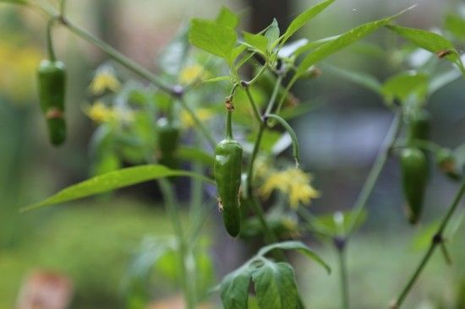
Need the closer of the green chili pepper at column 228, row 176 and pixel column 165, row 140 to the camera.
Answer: green chili pepper at column 228, row 176
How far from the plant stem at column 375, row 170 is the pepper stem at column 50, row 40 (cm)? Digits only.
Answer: 17.6
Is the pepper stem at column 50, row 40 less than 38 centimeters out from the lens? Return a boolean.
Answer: False
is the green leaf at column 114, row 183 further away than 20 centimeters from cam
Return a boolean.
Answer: True
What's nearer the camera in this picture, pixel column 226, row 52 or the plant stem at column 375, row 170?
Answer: pixel column 226, row 52
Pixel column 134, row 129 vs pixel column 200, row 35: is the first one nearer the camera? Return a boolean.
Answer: False
